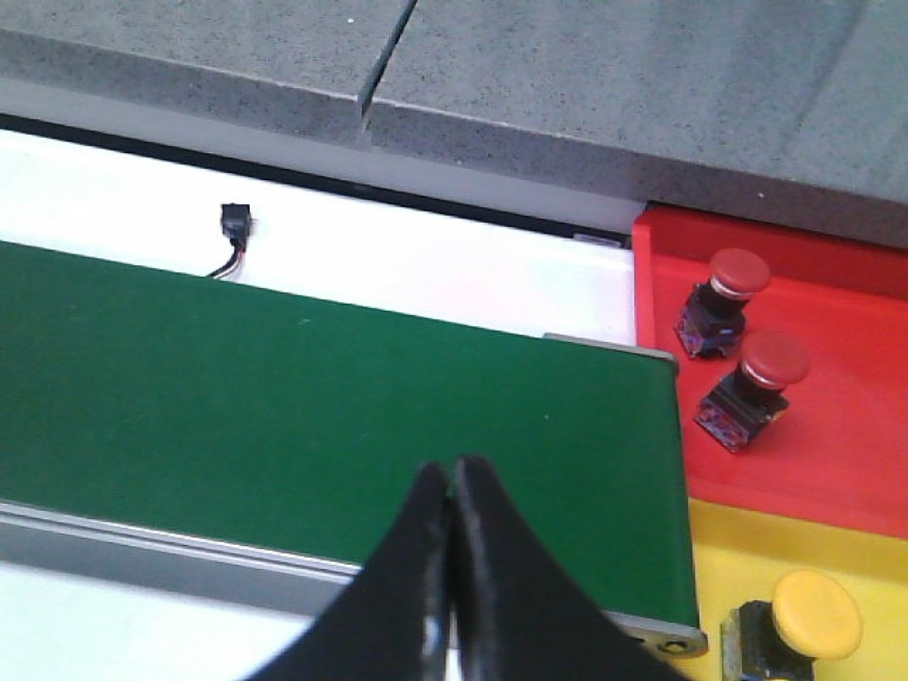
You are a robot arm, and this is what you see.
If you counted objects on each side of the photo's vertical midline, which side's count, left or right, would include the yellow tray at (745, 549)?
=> right
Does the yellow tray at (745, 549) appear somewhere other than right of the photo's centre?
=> no
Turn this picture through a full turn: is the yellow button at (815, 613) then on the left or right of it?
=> right
